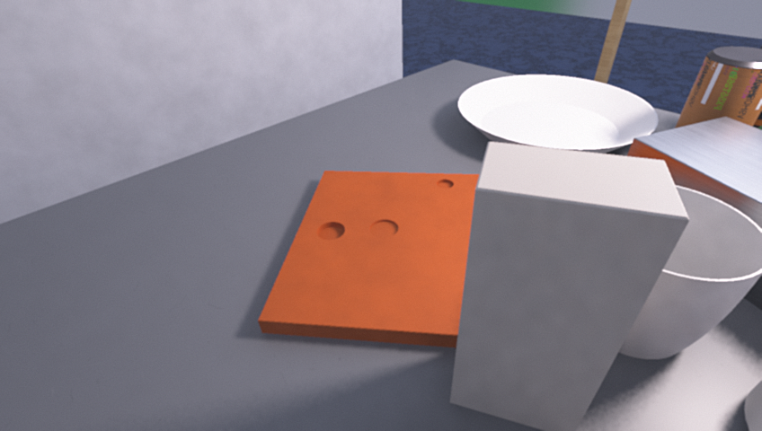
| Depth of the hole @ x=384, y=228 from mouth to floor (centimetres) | 0.3 |
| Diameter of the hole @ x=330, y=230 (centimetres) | 2.7 |
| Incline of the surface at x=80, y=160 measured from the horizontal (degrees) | 90 |
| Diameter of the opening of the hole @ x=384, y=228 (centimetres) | 2.7 |
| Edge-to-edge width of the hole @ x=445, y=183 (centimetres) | 1.9 |
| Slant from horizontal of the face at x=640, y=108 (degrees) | 44 |
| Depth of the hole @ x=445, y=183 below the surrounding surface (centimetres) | 0.4 |
